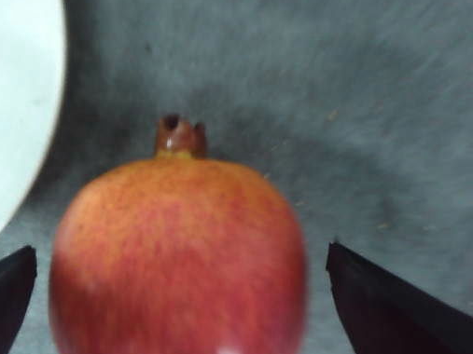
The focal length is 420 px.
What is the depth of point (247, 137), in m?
0.161
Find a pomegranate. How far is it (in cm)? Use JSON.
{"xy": [177, 270], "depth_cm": 9.5}
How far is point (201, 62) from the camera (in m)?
0.161
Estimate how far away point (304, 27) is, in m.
0.156
